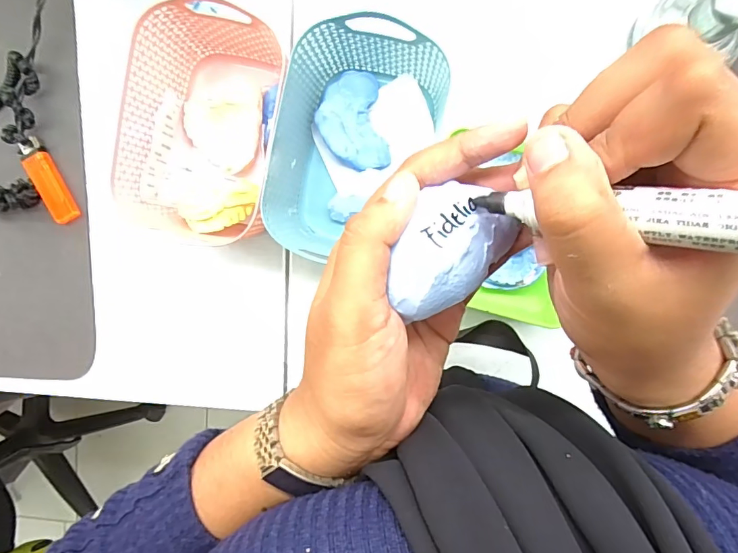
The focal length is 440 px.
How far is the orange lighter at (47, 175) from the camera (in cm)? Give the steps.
Opposite edges: (30, 137), (77, 219)
Actual size ≈ 8.9 cm
Apparent size = sqrt((77 - 30)^2 + (219 - 137)^2) = 95 px
Distance = focal length * actual size / apparent size = 440 * 8.9 / 95 = 41.2 cm
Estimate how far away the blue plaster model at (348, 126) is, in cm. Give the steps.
Opposite edges: (357, 70), (357, 171)
Actual size ≈ 8.6 cm
Apparent size = 171 - 70 = 101 px
Distance = focal length * actual size / apparent size = 440 * 8.6 / 101 = 37.5 cm
